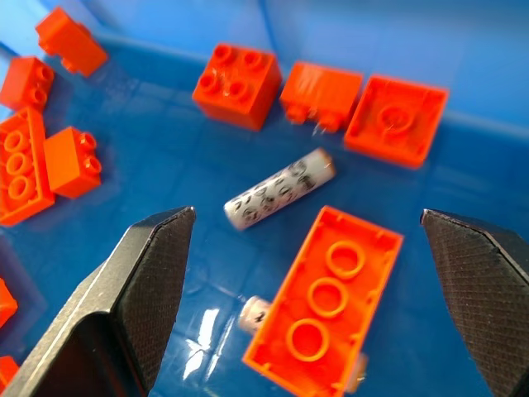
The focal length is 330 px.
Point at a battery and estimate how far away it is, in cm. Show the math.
Pixel: (278, 188)
Edge pixels: (229, 220), (331, 159)
Apparent size = sqrt((331 - 229)^2 + (220 - 159)^2) = 119 px
Actual size ≈ 4.9 cm
Depth = focal length * actual size / apparent size = 330 * 4.9 / 119 = 13.6 cm
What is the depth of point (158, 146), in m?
0.169
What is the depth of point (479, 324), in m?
0.074
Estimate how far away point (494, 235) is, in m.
0.073
